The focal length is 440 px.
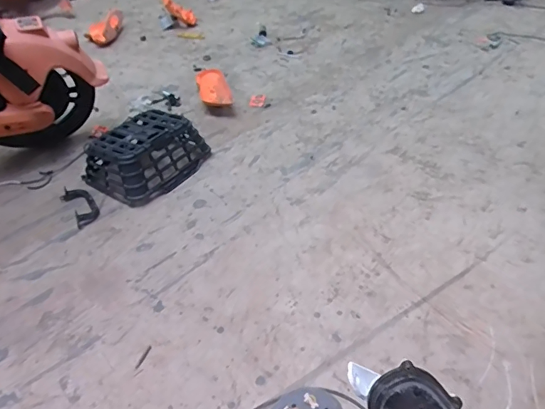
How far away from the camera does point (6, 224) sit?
3.605 feet

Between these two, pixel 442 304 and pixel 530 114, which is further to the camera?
pixel 530 114

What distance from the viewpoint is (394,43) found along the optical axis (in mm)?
1874

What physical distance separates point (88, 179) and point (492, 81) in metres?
1.415

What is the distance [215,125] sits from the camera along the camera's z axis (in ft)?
4.737

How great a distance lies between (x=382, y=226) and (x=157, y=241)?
555mm

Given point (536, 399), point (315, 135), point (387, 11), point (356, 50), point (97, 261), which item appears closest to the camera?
point (536, 399)

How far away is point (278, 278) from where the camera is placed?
3.214ft

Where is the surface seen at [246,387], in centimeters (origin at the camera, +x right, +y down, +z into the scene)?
(-4.7, 33.4, 80.0)

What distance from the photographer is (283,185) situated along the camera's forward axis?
3.963ft

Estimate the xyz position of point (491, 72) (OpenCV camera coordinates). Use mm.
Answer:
(822, -497, 1647)

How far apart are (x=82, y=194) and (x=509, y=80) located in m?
1.491

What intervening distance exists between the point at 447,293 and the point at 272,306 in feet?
1.228

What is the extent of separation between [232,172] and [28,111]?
54.4 cm

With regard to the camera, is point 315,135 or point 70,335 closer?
point 70,335

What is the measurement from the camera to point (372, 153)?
4.297 ft

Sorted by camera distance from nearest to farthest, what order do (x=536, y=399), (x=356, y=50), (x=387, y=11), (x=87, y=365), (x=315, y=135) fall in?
(x=536, y=399) < (x=87, y=365) < (x=315, y=135) < (x=356, y=50) < (x=387, y=11)

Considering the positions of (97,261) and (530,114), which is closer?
(97,261)

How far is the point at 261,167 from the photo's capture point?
1.277m

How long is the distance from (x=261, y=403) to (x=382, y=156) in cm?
79.7

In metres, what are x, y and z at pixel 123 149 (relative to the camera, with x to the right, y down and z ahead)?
(-0.392, -0.146, 1.156)

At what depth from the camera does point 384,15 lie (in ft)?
6.937

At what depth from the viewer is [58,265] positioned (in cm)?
102.0
